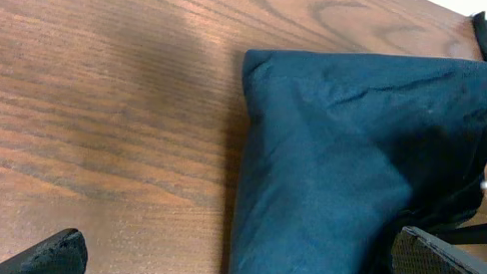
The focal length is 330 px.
The cloth seen at [340, 95] closer than 60 cm to the fingertips? True or false?

True

